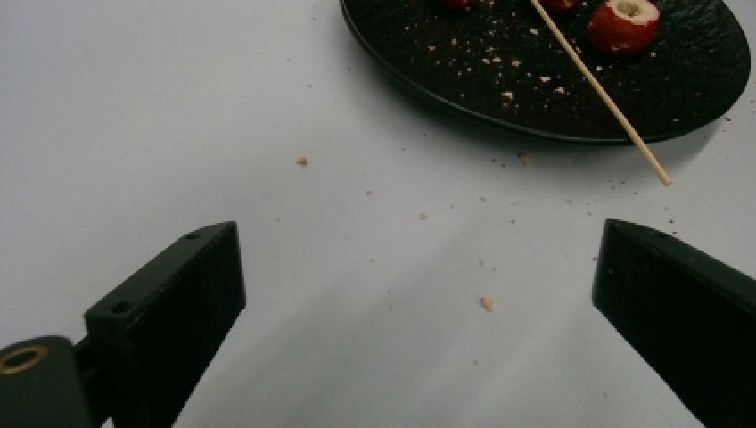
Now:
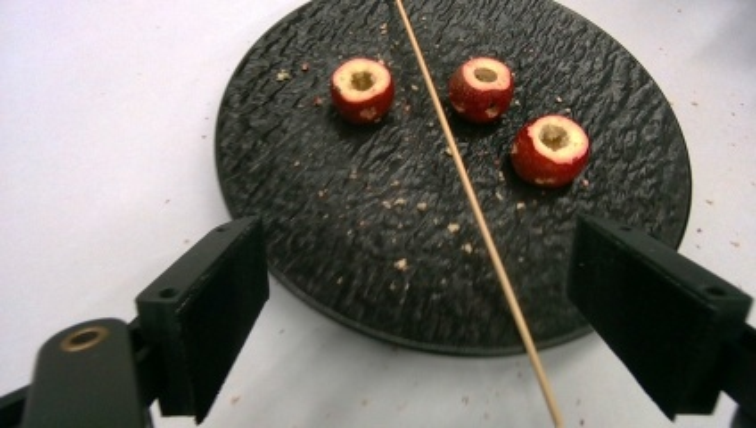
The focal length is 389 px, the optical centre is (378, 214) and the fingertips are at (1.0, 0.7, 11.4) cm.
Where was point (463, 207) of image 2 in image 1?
[551, 67]
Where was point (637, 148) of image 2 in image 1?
[696, 30]
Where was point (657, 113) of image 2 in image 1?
[710, 5]
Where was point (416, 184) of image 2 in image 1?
[508, 51]
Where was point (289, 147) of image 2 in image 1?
[399, 17]
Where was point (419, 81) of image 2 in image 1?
out of view
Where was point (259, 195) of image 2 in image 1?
[382, 39]
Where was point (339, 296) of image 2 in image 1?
[464, 102]
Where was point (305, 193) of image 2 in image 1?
[419, 45]
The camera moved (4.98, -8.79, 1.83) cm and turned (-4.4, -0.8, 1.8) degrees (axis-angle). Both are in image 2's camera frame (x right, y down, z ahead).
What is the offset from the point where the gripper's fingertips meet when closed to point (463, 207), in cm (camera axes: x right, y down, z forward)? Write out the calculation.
In image 1: (551, 67)
Lens distortion: small
With the camera's turn undone = (551, 67) rotated by (4.4, 0.8, -1.8) degrees = (558, 25)
Shift in y = 25 - 207 = -182 px
Pixels from centre = 25 - 214 = -189 px
Depth = (focal length * move down - pixels from centre * move ahead) / shift = (389 * (-8.79) - (-189) * 1.83) / (-182) = (-3419.31 - (-345.87)) / (-182) = -3073.44 / (-182) = 16.9 cm
Right of the camera = (x - centre x) * depth / focal length = (463 - 378) * 16.9 / 389 = 3.7 cm
Down from the camera = (y - centre y) * depth / focal length = (207 - 214) * 16.9 / 389 = -0.3 cm
Offset = (right, down, depth) - fingertips = (3.7, -0.3, 16.9) - (1.0, 0.7, 11.4) = (2.7, -1.0, 5.5) cm
Would the fingertips close on that exact spot? no
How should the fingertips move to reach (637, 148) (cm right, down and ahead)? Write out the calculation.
In image 1: (696, 30)
Lens distortion: small
With the camera's turn undone = (696, 30) rotated by (4.4, 0.8, -1.8) degrees = (712, -21)
Shift in y = -21 - 148 = -169 px
Pixels from centre = -21 - 214 = -235 px
Depth = (focal length * move down - pixels from centre * move ahead) / shift = (389 * (-8.79) - (-235) * 1.83) / (-169) = (-3419.31 - (-430.05)) / (-169) = -2989.26 / (-169) = 17.7 cm
Right of the camera = (x - centre x) * depth / focal length = (637 - 378) * 17.7 / 389 = 11.8 cm
Down from the camera = (y - centre y) * depth / focal length = (148 - 214) * 17.7 / 389 = -3.0 cm
Offset = (right, down, depth) - fingertips = (11.8, -3.0, 17.7) - (1.0, 0.7, 11.4) = (10.8, -3.7, 6.3) cm
Would the fingertips close on that exact spot? no
